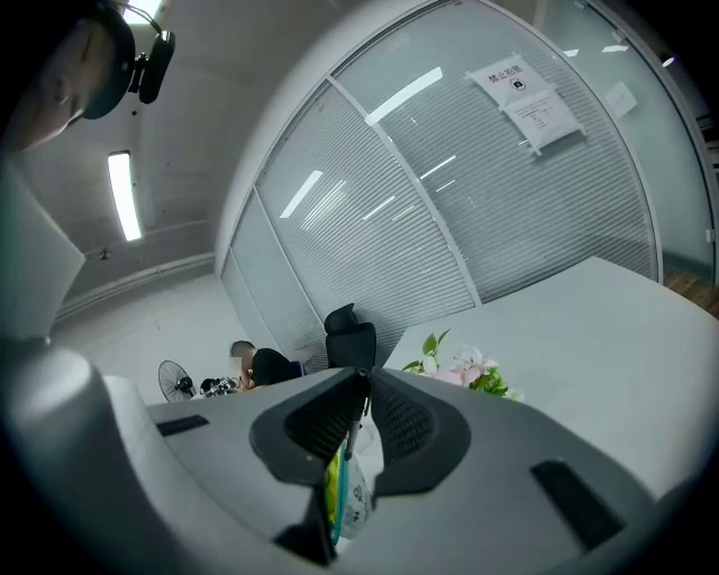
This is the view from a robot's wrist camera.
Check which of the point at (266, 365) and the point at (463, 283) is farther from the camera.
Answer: the point at (266, 365)
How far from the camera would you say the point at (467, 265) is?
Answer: 70.2 cm
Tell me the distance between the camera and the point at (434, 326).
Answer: 77.9 cm
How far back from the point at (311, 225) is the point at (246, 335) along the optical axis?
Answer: 150.5 cm
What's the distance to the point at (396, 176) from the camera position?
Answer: 73.8 cm
